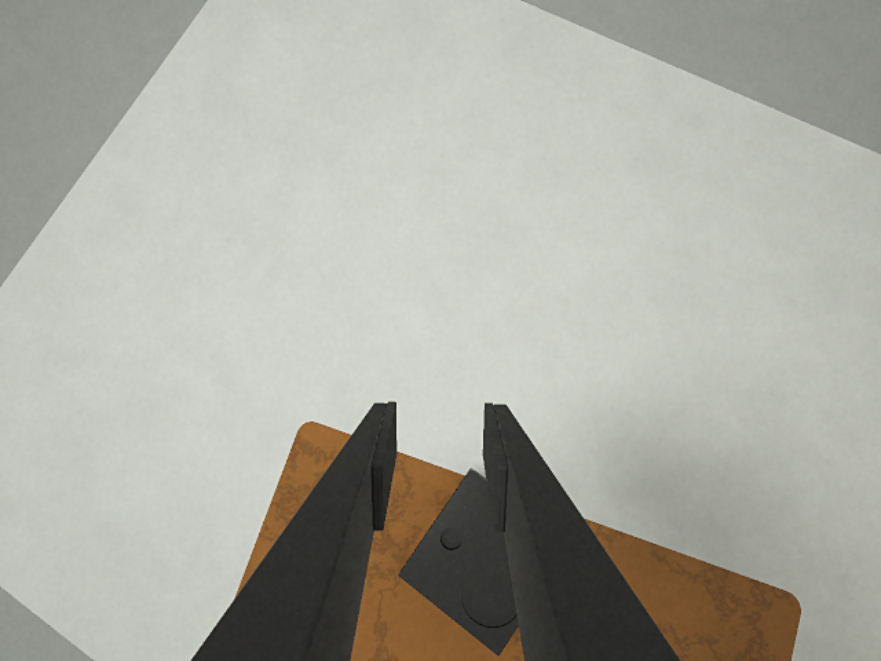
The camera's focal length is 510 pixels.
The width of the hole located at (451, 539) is 2 cm.
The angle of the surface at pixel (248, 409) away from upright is 90°.
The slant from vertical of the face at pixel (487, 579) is 90°.
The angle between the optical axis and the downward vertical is 12°.
